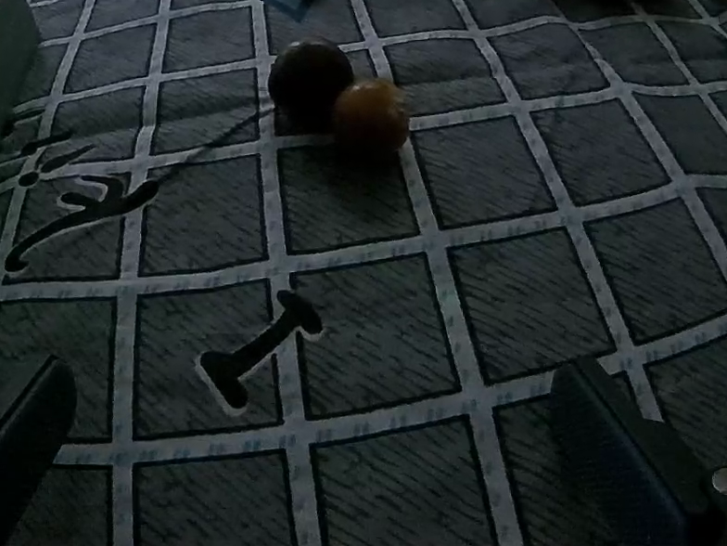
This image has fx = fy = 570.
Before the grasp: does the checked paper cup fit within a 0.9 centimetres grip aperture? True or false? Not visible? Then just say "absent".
absent
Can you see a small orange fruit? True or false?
True
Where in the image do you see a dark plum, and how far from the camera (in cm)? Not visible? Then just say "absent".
(310, 79), 16.1 centimetres
